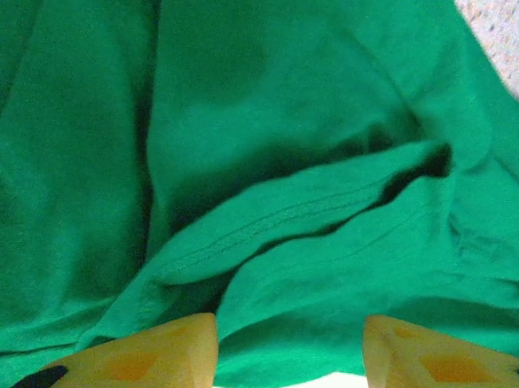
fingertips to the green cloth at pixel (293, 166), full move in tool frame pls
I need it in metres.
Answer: right: 0.001 / up: 0.024 / forward: 0.063
